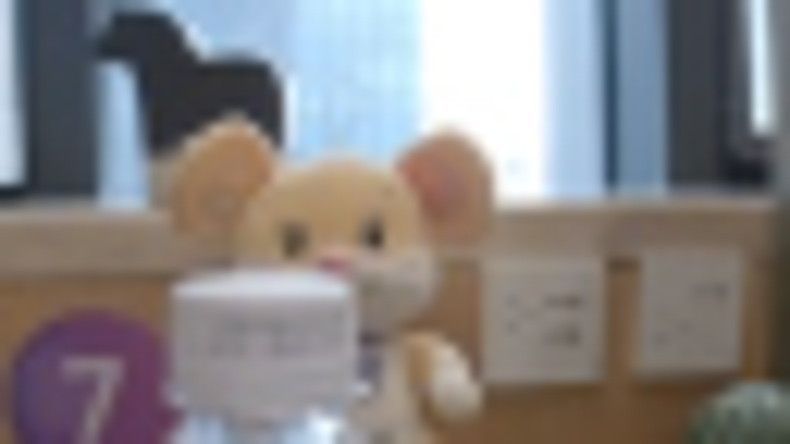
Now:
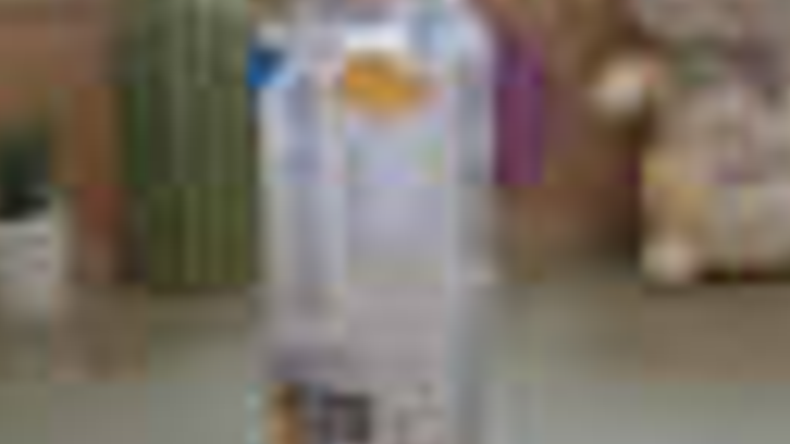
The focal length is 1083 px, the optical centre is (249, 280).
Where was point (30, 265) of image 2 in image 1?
out of view
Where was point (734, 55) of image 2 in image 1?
hidden
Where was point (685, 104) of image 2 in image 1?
hidden
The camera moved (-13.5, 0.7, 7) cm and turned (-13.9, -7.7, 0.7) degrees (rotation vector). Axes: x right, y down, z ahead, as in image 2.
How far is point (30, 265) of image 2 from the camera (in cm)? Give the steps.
In image 1: out of view, so can't triangulate
Depth by eye ≈ 57.7 cm
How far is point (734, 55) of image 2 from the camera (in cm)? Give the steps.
In image 1: hidden, so can't triangulate
Depth by eye ≈ 54.5 cm
